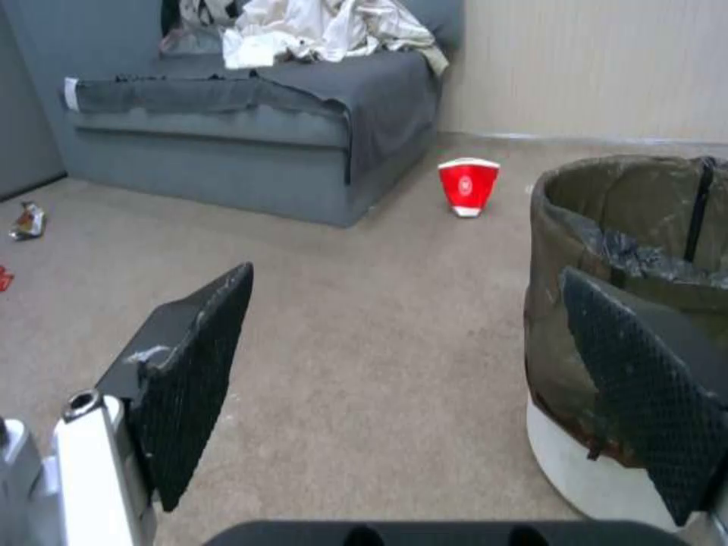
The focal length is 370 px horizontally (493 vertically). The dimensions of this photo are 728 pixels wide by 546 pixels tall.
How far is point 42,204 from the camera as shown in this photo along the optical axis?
50.94 inches

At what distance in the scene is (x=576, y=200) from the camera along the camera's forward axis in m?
0.451

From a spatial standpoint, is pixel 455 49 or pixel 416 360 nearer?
pixel 416 360

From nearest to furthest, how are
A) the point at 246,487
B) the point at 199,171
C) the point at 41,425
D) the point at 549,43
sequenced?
the point at 246,487
the point at 41,425
the point at 199,171
the point at 549,43

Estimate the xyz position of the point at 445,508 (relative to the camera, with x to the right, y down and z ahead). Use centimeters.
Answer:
(8.8, 18.7, 40.0)

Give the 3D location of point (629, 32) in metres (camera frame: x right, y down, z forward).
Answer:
(0.867, -0.602, 1.200)

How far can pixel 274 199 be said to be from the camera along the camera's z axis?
1.034 metres

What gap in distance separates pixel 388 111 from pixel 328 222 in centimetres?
26.9

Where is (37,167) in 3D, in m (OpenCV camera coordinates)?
(-1.293, -0.330, 1.449)

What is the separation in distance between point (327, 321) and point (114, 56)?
4.720 feet

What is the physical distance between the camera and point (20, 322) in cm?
72.3

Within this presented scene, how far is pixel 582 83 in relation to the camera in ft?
4.254

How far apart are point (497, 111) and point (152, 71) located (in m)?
1.239

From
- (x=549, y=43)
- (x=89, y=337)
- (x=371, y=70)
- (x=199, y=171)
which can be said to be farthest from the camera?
(x=549, y=43)

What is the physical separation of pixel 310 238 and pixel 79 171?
115.3 cm

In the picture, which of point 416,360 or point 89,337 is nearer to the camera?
point 416,360

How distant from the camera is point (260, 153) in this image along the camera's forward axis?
3.266 feet

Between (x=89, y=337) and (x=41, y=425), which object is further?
(x=89, y=337)

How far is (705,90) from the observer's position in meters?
1.183

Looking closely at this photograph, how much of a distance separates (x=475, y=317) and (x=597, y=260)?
1.339 ft

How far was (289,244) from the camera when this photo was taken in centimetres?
91.0

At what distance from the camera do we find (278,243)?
3.018ft

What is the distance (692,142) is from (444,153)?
2.690 feet
